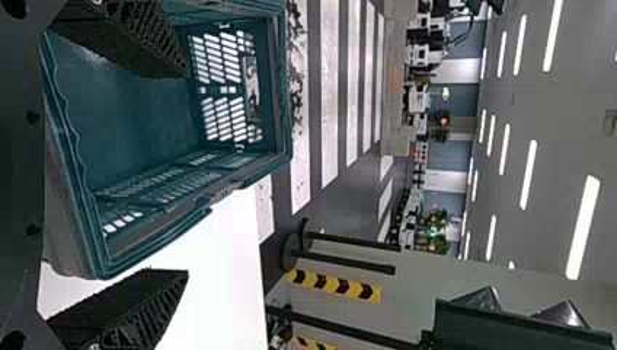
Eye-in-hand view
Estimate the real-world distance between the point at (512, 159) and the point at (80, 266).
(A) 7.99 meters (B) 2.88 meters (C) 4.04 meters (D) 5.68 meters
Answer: A
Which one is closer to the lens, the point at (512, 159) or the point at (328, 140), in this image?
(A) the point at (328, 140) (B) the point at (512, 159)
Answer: A
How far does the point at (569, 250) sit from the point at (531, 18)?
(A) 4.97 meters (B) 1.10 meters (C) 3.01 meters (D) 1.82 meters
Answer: A
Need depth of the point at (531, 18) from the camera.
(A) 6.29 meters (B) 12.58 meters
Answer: A
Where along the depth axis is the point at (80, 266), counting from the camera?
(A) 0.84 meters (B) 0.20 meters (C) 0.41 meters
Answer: B
